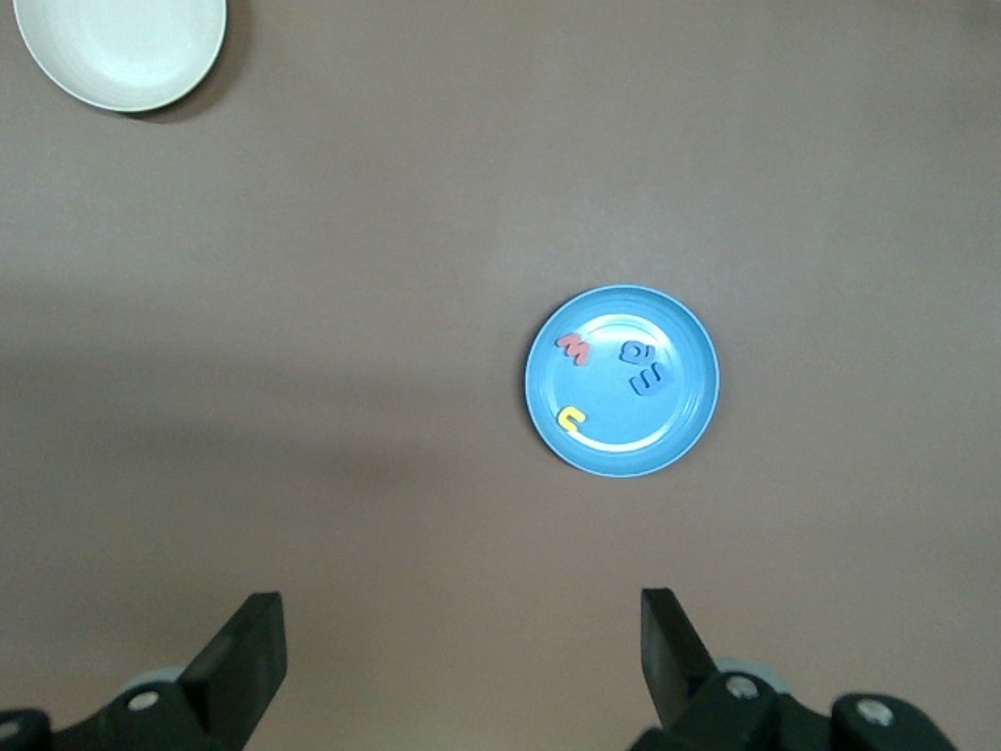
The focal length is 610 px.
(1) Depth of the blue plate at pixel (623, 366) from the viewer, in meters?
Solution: About 0.630 m.
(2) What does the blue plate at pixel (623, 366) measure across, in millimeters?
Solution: 196 mm
